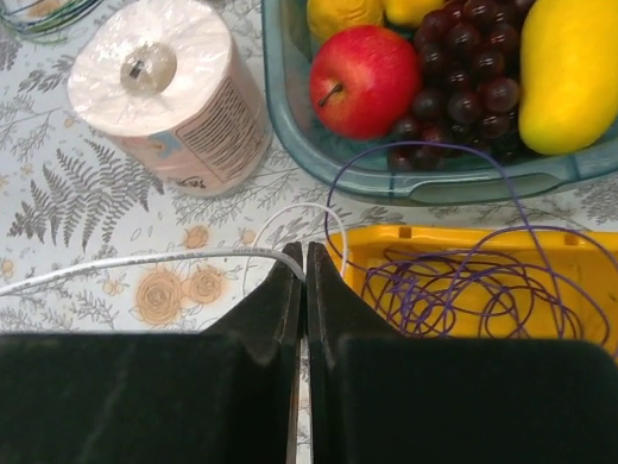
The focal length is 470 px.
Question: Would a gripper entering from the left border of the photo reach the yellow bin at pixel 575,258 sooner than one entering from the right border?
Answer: No

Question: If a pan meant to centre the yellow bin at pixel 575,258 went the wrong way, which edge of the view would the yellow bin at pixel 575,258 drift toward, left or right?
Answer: Right

